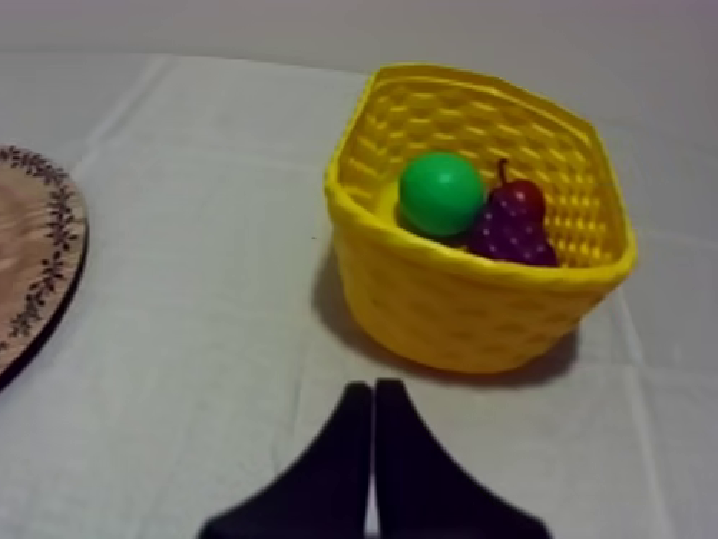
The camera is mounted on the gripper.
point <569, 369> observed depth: 35.2cm
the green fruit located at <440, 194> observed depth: 39.3cm
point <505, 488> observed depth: 28.4cm
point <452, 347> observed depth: 31.3cm
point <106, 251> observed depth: 37.4cm
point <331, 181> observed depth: 28.3cm
